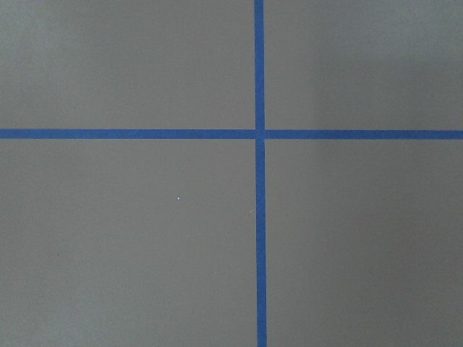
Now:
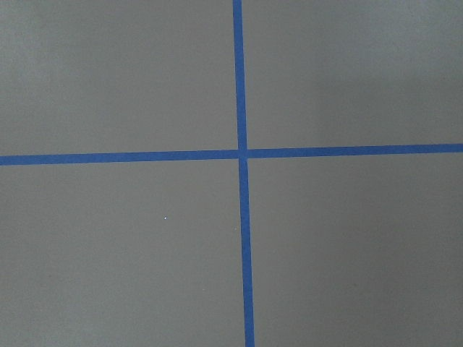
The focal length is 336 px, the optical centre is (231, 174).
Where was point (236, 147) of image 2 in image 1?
[253, 127]
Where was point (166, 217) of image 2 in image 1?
[178, 198]
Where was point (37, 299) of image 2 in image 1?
[44, 278]
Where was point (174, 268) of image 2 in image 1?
[186, 250]
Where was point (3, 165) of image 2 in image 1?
[11, 139]
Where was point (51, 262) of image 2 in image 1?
[59, 240]
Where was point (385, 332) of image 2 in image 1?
[401, 322]
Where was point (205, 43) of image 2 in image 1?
[224, 16]
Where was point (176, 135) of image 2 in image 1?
[192, 113]
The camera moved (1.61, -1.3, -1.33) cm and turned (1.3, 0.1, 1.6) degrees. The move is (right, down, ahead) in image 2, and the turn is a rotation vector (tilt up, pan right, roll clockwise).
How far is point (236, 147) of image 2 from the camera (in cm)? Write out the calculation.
Same point in image 1: (253, 127)
Lens distortion: small
Without the rotation = (253, 127) rotated by (-1.3, -0.1, -1.6) degrees = (251, 134)
Shift in x = 251 - 236 = 15 px
Pixels from centre = 251 - 231 = 20 px
Depth = (focal length * move right - pixels from centre * move ahead) / shift = (336 * 1.61 - 20 * (-1.33)) / 15 = (540.96 - (-26.6)) / 15 = 567.56 / 15 = 37.8 cm
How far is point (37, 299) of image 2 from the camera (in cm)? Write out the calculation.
Same point in image 1: (44, 278)
Lens distortion: small
Without the rotation = (44, 278) rotated by (-1.3, -0.1, -1.6) degrees = (45, 292)
Shift in x = 45 - 37 = 8 px, too small to triangulate
Depth: about 35.6 cm
